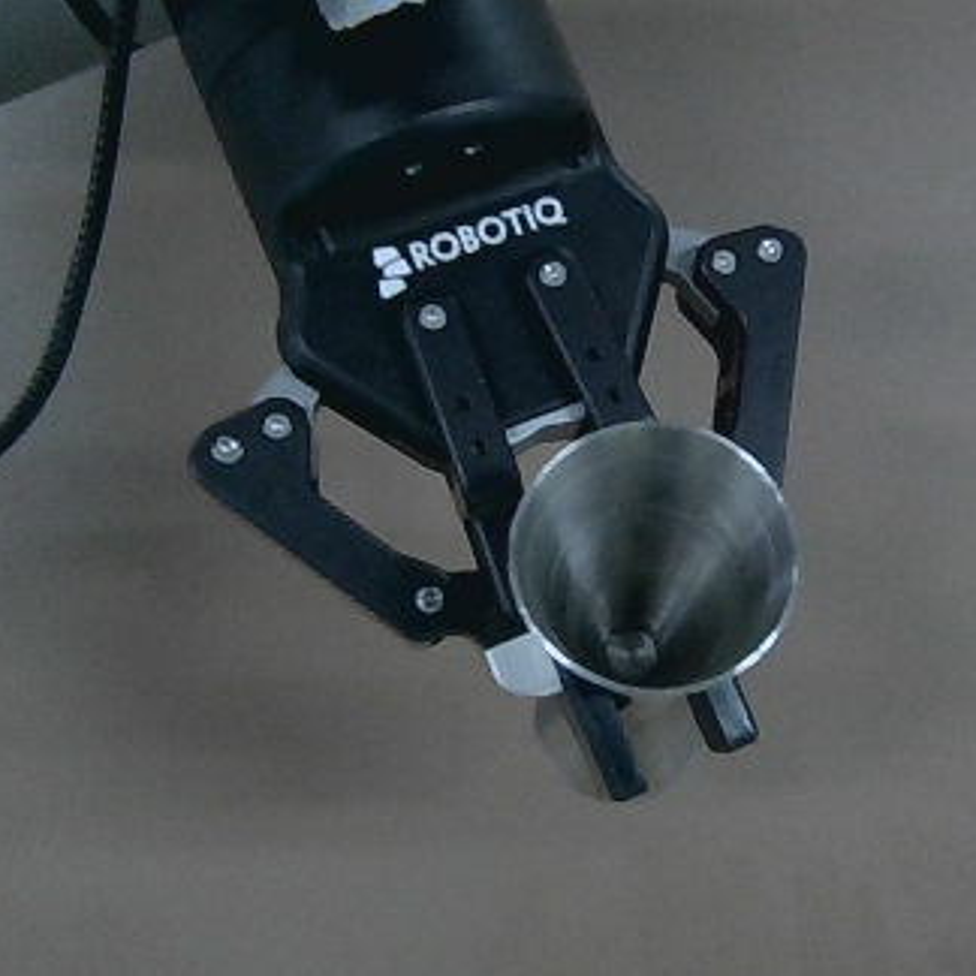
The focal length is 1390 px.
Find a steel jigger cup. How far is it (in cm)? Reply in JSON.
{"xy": [649, 558], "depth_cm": 26.5}
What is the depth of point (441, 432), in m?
0.275
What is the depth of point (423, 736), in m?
0.440
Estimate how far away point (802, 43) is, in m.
0.635
